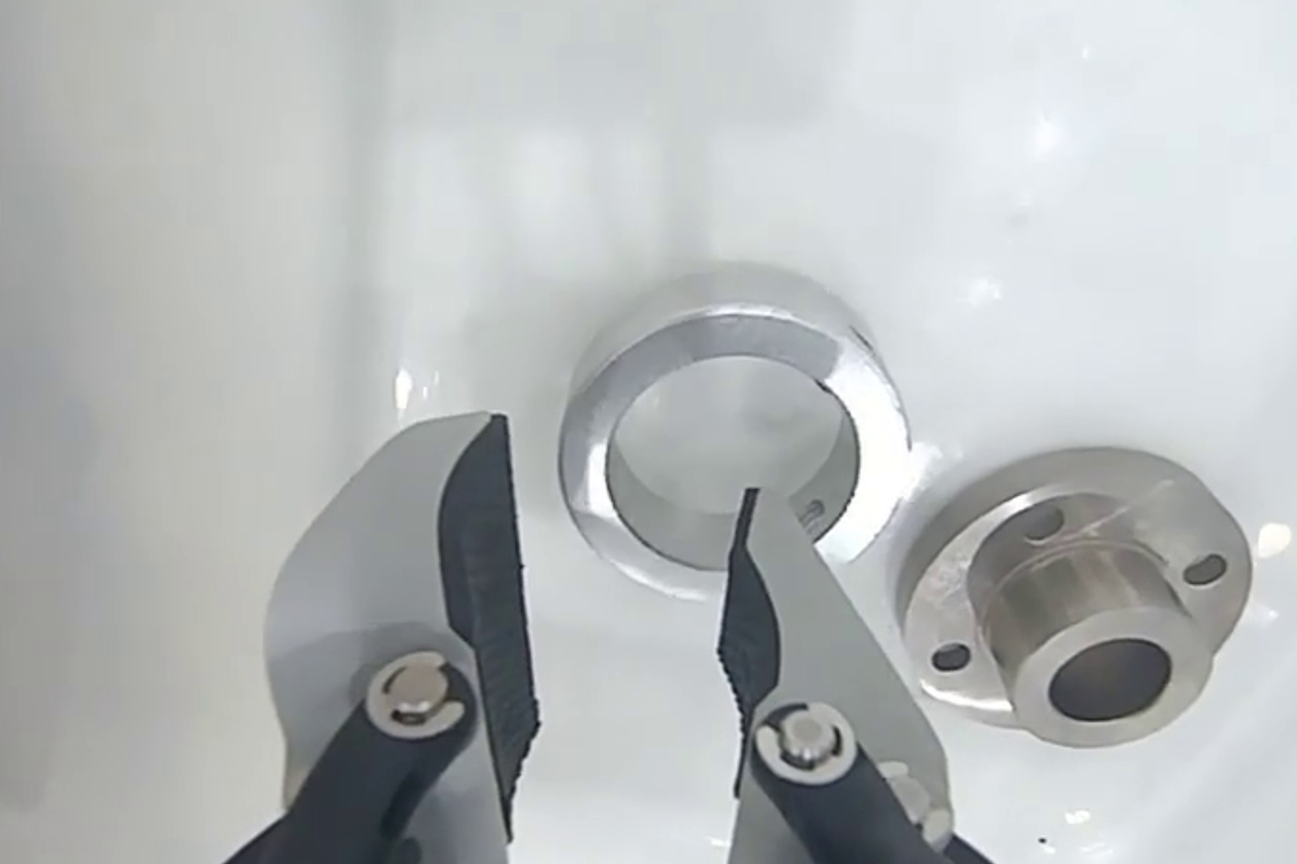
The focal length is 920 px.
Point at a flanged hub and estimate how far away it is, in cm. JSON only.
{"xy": [1073, 621], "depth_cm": 13.7}
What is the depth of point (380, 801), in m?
0.078
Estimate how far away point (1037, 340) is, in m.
0.135
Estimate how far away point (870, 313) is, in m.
0.134
